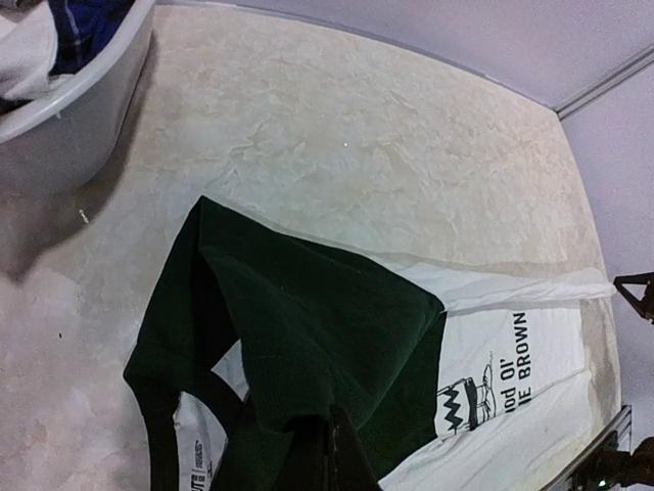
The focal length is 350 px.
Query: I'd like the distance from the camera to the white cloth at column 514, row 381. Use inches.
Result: 15.0in.
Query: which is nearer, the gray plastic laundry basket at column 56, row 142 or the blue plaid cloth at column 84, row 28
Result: The blue plaid cloth.
